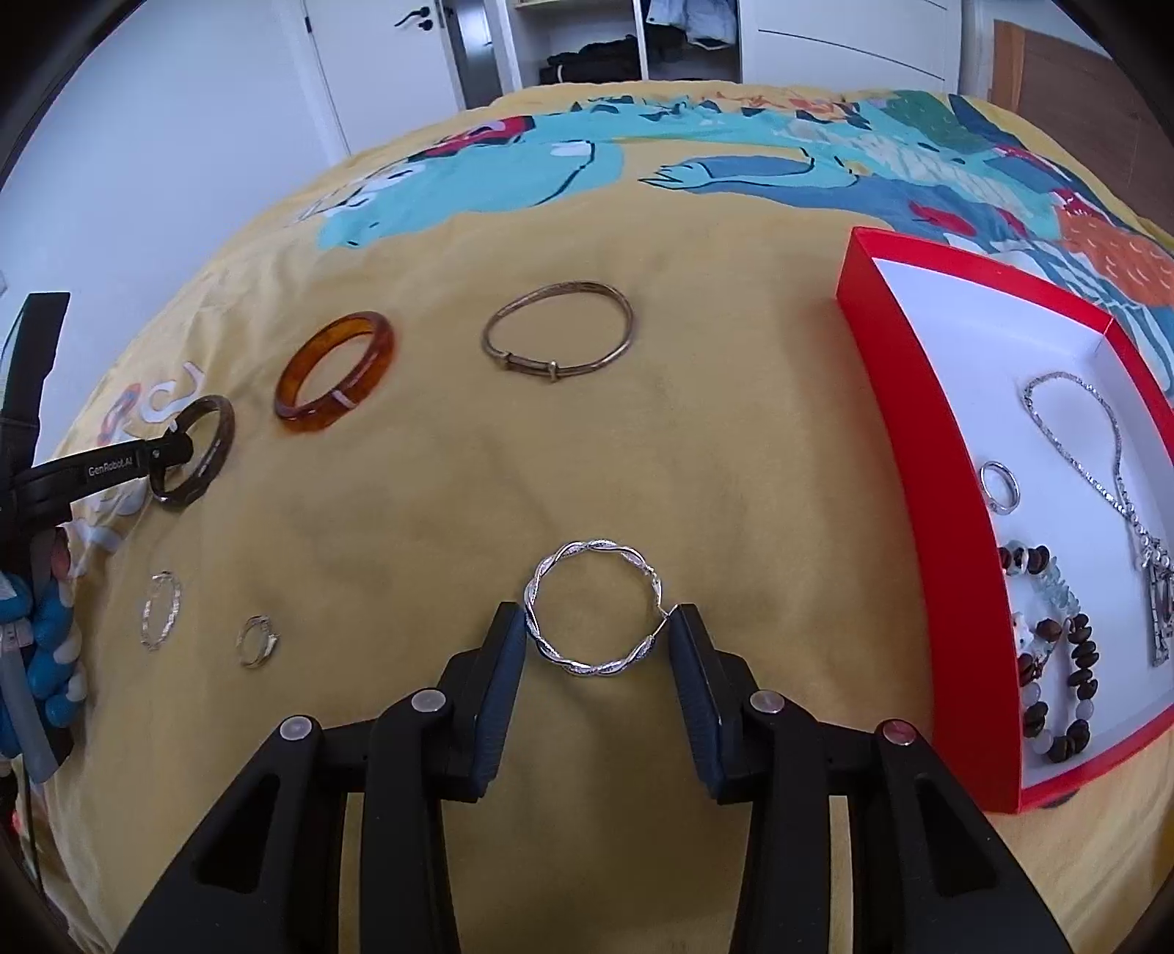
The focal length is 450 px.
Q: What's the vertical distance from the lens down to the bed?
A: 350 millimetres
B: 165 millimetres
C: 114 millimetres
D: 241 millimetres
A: C
